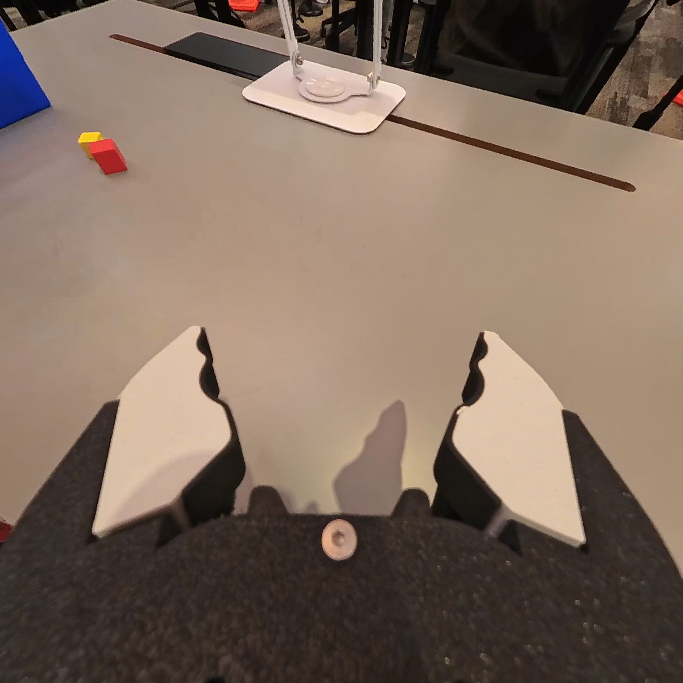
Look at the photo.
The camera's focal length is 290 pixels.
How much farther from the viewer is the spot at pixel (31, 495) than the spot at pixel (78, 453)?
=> 12.1 cm
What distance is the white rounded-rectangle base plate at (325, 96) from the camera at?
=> 43.8 cm
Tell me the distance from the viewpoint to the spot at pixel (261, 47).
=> 53.9 cm
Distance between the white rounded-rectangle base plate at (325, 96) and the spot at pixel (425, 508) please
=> 56.0 cm
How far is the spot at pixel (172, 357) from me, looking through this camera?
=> 9.8 cm
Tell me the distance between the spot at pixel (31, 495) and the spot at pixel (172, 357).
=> 19.5 cm
